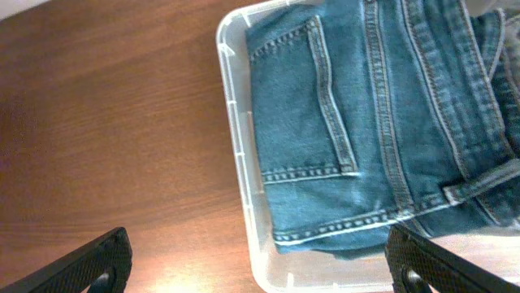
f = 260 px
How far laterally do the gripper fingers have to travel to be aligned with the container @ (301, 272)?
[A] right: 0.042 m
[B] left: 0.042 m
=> [A] right: 0.042 m
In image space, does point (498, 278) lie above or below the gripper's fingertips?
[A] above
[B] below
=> [B] below
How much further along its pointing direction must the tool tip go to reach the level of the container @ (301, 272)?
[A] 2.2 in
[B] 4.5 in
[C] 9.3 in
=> [B] 4.5 in
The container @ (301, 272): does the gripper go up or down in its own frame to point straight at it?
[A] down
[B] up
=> [A] down
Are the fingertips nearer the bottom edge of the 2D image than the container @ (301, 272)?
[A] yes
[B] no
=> [B] no
